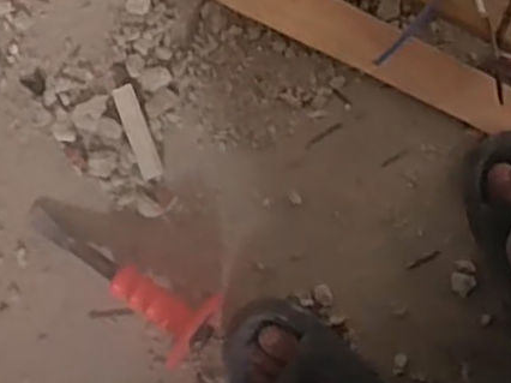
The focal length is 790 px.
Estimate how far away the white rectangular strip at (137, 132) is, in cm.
72.0
